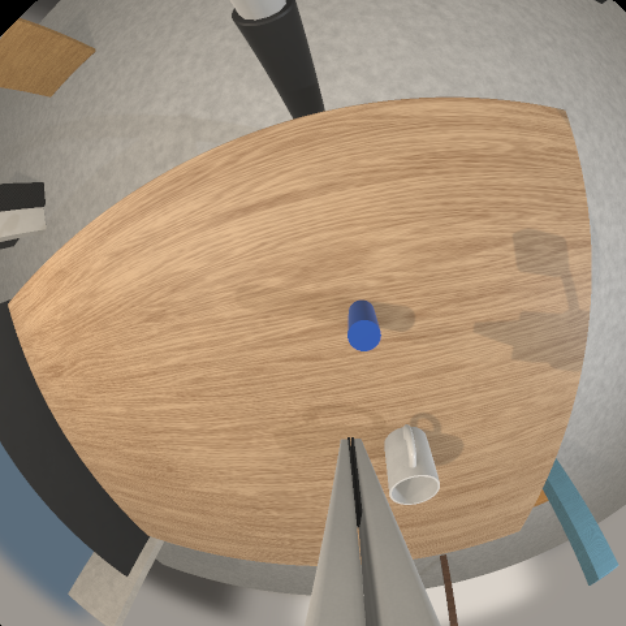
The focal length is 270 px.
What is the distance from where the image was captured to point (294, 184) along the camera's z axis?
11.46 inches

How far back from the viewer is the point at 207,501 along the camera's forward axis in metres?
0.498

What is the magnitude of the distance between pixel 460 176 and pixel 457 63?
1.284m

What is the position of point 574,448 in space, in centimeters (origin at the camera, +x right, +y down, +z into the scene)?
(210.7, 105.3, 126.1)

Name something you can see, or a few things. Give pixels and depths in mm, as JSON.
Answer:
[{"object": "mug", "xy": [411, 469], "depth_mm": 283}, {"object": "cylinder", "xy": [363, 327], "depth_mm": 248}]

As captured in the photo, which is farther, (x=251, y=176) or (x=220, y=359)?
(x=220, y=359)

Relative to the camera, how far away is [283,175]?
290mm

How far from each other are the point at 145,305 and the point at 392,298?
355 mm

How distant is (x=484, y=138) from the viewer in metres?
0.239

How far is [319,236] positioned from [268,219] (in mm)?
64

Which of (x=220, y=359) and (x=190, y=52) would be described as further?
(x=190, y=52)

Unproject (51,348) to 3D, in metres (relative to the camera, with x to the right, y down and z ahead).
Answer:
(-0.639, 0.070, 0.444)

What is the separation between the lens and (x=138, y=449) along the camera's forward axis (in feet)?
1.575

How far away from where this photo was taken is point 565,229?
247 mm

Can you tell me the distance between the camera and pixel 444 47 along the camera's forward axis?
766 mm

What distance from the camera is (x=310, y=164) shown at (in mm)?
282

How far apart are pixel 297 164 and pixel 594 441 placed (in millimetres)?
2855

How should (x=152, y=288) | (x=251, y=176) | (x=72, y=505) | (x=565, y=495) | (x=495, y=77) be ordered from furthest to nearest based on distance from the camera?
(x=495, y=77), (x=565, y=495), (x=72, y=505), (x=152, y=288), (x=251, y=176)
